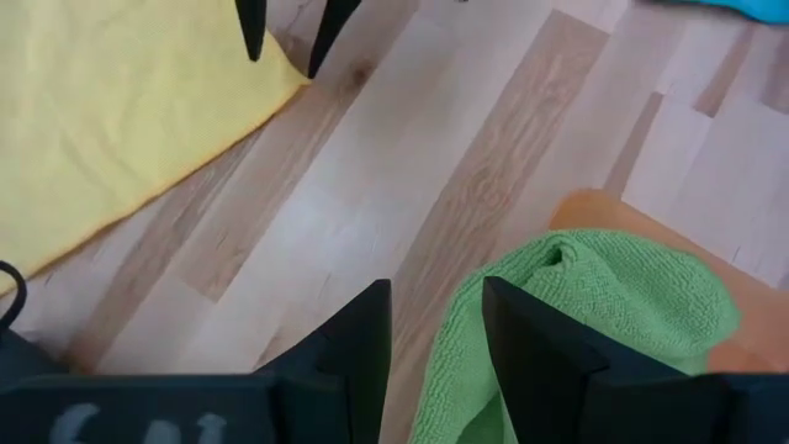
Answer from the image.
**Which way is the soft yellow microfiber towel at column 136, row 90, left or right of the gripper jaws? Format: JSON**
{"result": "left"}

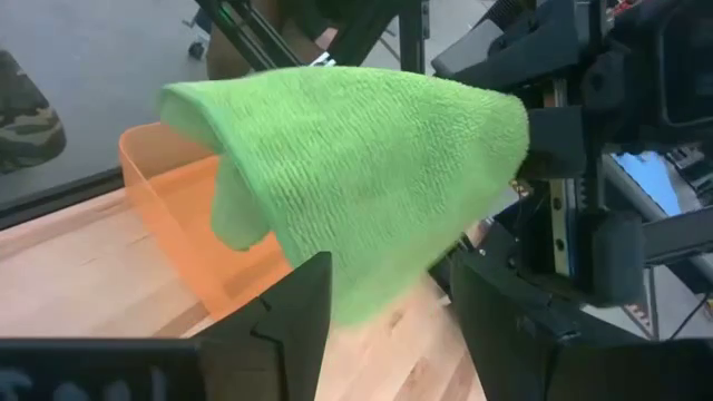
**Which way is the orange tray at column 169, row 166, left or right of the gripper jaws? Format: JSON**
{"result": "left"}

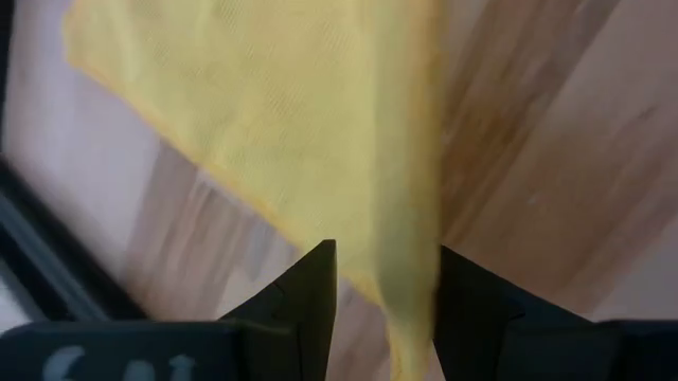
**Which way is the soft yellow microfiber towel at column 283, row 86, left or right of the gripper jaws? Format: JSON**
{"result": "left"}

